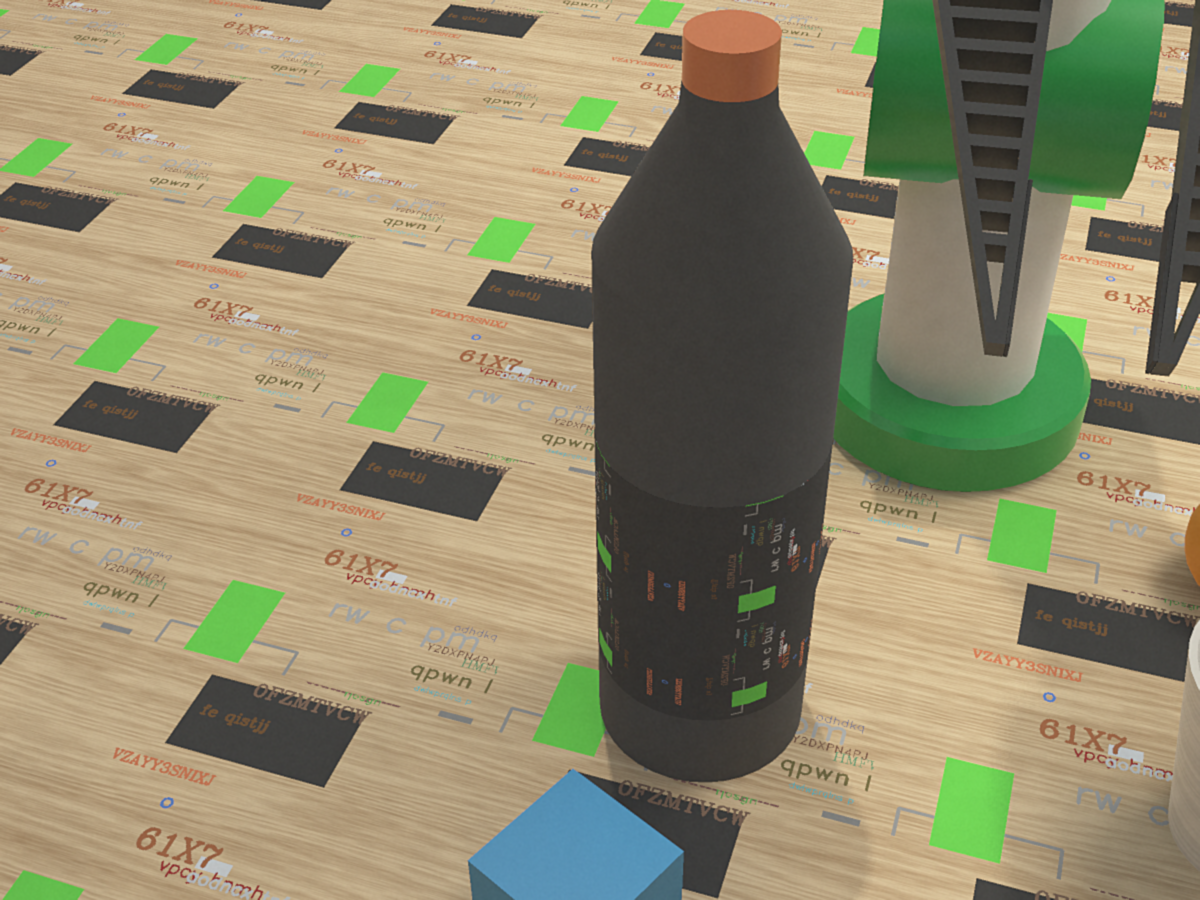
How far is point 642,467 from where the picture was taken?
53.2cm

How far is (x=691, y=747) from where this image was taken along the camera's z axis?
61.8cm

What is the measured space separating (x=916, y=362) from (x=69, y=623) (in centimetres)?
42.3

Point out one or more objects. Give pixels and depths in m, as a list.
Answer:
- bottle (714, 416): 0.505 m

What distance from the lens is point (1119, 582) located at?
0.72 m

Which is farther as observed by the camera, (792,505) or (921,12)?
(921,12)

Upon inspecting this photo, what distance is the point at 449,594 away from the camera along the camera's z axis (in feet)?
2.35

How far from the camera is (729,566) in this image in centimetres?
55.0

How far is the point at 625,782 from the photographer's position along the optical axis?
2.076 ft

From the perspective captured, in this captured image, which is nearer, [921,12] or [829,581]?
[921,12]

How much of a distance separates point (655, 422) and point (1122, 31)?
28.0 cm

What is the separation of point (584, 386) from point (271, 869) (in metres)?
0.33

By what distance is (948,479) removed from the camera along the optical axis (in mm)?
756

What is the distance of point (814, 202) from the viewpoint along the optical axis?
0.49 m

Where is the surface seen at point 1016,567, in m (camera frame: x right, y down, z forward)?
(0.198, 0.056, 0.725)

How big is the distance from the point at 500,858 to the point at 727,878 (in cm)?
10.4

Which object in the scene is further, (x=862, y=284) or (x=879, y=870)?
(x=862, y=284)

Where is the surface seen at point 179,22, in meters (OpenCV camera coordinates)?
(-0.327, -0.332, 1.186)
